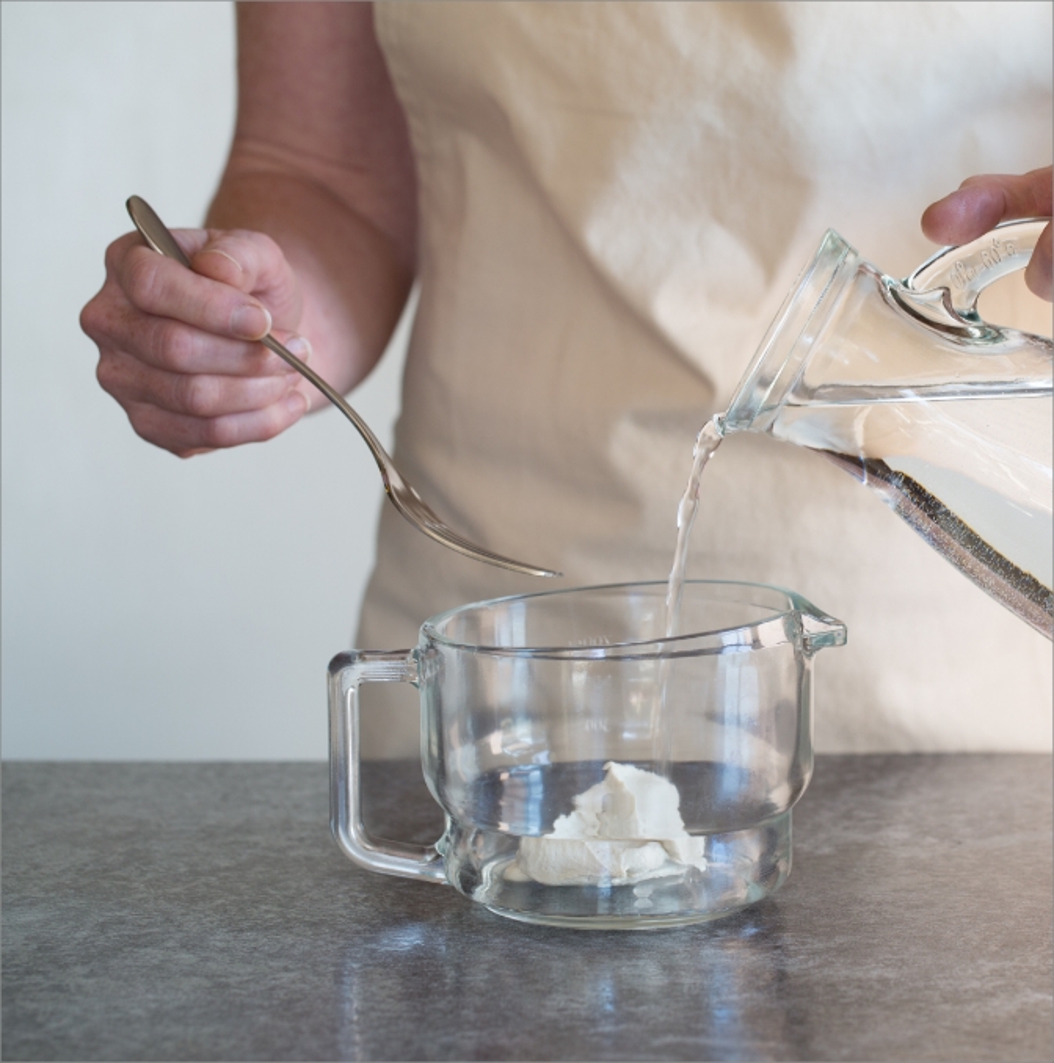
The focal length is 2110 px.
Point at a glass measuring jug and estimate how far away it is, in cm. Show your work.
Position in the image: (588, 736)
Edges: (334, 778), (810, 726)
Size in pixels = sqrt((810 - 334)^2 + (778 - 726)^2) = 479 px
Physical size ≈ 15.1 cm
Depth = focal length * physical size / size in pixels = 2110 * 15.1 / 479 = 66.5 cm
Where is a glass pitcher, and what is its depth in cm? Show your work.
Position in the image: (924, 405)
Edges: (814, 257), (1053, 634)
Size in pixels = sqrt((1053 - 814)^2 + (634 - 257)^2) = 446 px
Physical size ≈ 14.1 cm
Depth = focal length * physical size / size in pixels = 2110 * 14.1 / 446 = 66.7 cm
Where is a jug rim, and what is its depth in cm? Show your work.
Position in the image: (675, 645)
Edges: (421, 632), (844, 626)
Size in pixels = sqrt((844 - 421)^2 + (632 - 626)^2) = 423 px
Physical size ≈ 13.1 cm
Depth = focal length * physical size / size in pixels = 2110 * 13.1 / 423 = 65.3 cm
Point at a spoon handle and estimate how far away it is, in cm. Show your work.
Position in the image: (268, 341)
Edges: (127, 203), (391, 460)
Size in pixels = sqrt((391 - 127)^2 + (460 - 203)^2) = 368 px
Physical size ≈ 15.3 cm
Depth = focal length * physical size / size in pixels = 2110 * 15.3 / 368 = 87.7 cm
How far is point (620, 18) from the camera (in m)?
0.943
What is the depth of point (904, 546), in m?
0.935
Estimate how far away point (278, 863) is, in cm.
74.4
